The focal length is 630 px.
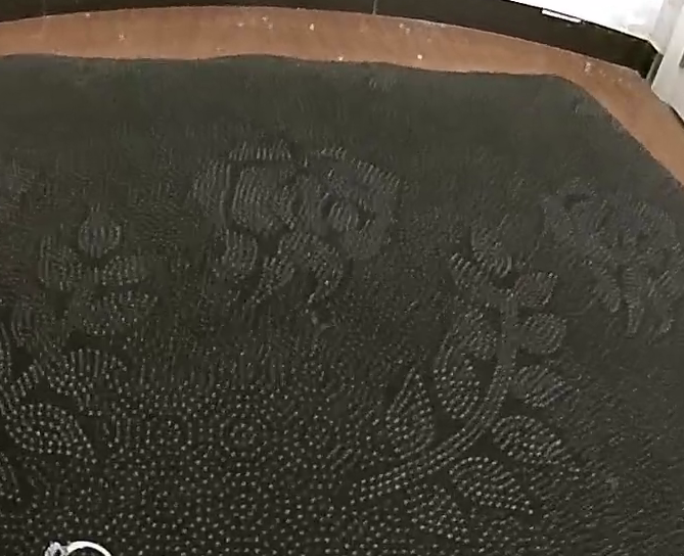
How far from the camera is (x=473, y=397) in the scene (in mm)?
217

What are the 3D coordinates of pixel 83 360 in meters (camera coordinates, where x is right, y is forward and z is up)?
(-0.087, 0.199, -0.027)

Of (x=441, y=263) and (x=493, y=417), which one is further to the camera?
(x=441, y=263)

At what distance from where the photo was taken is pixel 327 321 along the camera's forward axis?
0.23m

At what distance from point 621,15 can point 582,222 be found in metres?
1.56

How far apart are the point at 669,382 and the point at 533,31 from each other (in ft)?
5.00

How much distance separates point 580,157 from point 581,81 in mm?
1314

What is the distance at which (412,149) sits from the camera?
0.31m

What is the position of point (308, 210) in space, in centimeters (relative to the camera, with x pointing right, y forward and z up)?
(-1.3, 26.7, 2.9)

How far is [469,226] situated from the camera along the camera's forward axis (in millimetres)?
279

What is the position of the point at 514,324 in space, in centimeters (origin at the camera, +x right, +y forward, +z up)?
(6.9, 24.5, -1.6)

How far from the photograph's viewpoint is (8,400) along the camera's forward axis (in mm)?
184

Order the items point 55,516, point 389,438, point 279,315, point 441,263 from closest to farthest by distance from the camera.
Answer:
1. point 55,516
2. point 389,438
3. point 279,315
4. point 441,263

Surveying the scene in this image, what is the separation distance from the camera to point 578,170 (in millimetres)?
334

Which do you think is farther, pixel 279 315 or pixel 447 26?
pixel 447 26

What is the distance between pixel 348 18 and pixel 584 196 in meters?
1.27

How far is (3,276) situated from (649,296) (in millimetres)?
284

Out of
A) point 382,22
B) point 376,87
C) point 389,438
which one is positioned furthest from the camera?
point 382,22

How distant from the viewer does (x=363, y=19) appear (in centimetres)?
145.8

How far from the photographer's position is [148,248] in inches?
9.38

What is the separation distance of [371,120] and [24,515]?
252mm

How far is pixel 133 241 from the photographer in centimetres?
24.0

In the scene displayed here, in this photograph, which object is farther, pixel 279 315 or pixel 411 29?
pixel 411 29
